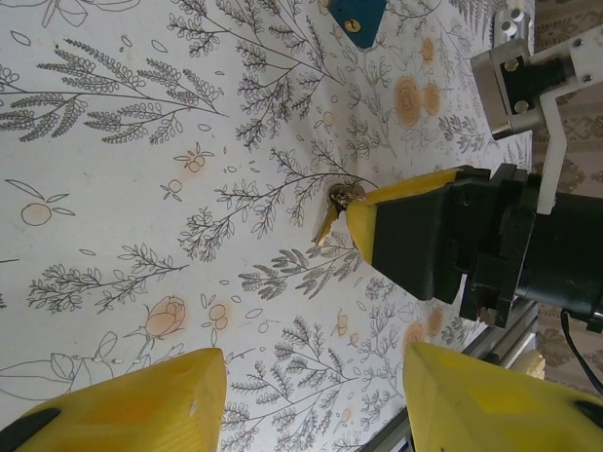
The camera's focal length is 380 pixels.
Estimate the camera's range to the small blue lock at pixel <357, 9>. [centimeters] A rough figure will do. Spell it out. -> twenty-three centimetres
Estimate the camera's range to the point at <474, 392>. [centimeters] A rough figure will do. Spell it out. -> seven centimetres
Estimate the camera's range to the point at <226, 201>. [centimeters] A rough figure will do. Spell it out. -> nineteen centimetres
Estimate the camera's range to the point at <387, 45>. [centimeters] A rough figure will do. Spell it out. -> twenty-seven centimetres
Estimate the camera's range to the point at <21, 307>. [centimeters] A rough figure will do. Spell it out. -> thirteen centimetres
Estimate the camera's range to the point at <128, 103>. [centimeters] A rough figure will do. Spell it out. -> fifteen centimetres
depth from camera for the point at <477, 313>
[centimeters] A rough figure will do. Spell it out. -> eighteen centimetres
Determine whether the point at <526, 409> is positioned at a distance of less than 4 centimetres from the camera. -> no
